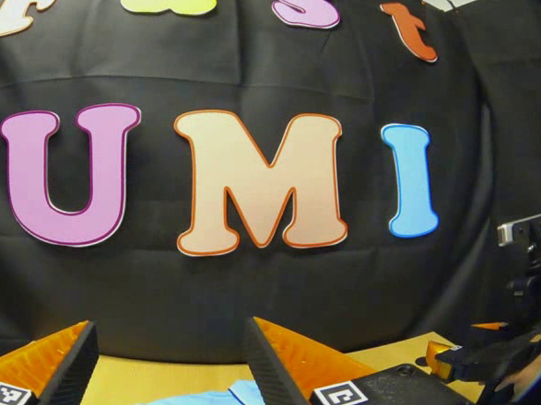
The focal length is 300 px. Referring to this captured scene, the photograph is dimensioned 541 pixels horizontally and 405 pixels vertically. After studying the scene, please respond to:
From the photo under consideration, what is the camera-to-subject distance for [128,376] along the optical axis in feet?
1.466

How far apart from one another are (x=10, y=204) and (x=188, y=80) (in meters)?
0.466

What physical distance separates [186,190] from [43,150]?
0.975 ft

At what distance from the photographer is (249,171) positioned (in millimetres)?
534

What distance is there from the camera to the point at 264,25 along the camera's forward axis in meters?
0.605

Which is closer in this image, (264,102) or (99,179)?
(99,179)

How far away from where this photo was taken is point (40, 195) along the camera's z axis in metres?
0.427

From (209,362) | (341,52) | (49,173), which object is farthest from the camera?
(341,52)

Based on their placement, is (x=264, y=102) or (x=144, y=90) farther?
(x=264, y=102)

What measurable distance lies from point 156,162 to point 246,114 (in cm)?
20.4

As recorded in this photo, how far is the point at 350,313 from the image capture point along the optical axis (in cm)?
61.3

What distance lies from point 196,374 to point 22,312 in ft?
1.369

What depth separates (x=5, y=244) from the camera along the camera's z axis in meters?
0.409

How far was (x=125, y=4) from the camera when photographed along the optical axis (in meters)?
0.513

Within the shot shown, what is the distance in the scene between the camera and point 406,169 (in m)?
0.628

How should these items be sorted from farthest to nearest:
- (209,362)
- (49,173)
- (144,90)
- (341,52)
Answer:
(341,52), (209,362), (144,90), (49,173)

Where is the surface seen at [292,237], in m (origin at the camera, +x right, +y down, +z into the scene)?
(0.044, 0.076, 0.562)

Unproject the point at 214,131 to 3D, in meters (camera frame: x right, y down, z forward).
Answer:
(-0.098, -0.149, 0.519)

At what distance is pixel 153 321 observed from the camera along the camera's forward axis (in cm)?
51.2

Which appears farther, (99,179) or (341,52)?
(341,52)

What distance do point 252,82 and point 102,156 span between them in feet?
1.138

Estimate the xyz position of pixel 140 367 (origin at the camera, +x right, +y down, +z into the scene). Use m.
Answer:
(-0.241, 0.405, 0.489)

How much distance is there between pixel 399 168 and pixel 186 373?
0.669 meters
